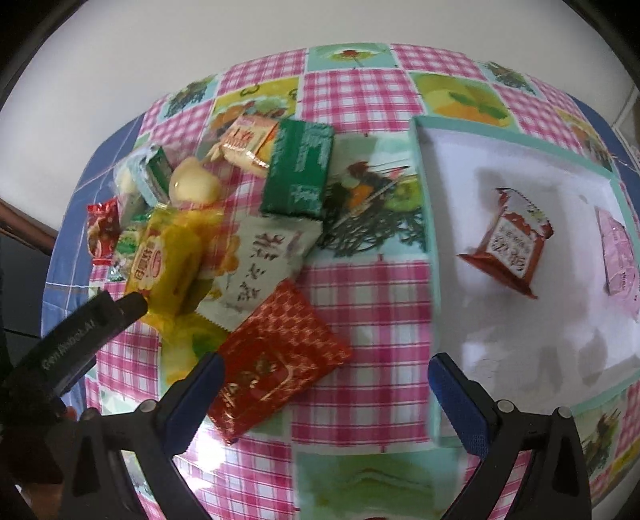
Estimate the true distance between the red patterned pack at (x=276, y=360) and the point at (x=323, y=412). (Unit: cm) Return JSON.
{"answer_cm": 4.7}
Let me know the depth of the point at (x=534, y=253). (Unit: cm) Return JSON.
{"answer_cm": 11.8}
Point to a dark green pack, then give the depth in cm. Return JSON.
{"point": [300, 168], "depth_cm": 15.2}
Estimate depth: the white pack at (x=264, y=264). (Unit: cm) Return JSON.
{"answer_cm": 15.6}
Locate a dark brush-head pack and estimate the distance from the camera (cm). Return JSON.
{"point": null, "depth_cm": null}
